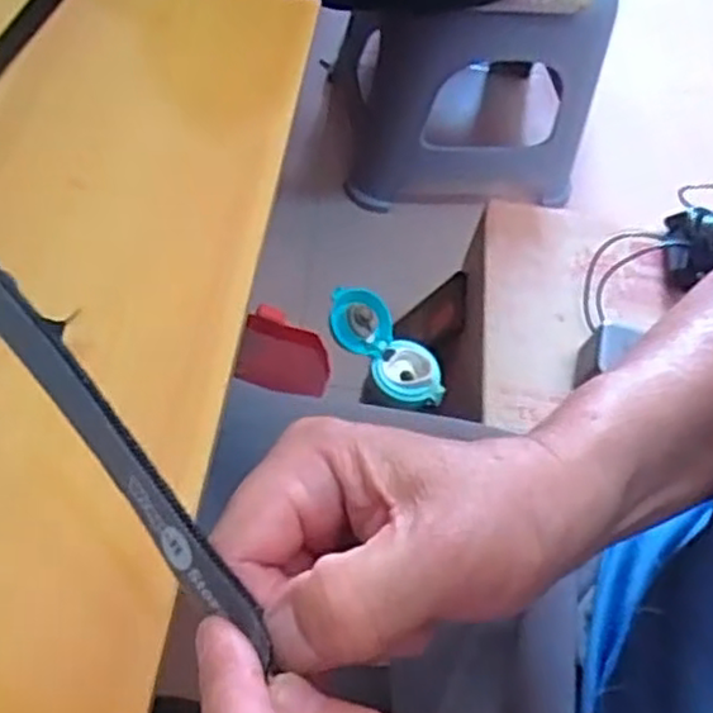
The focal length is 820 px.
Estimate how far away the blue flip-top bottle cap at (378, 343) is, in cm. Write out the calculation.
Opposite edges: (332, 291), (439, 405)
True span ~ 13.9 cm
Apparent span = sqrt((439 - 332)**2 + (405 - 291)**2) = 156 px
Distance = focal length * true span / apparent span = 820 * 13.9 / 156 = 73.1 cm
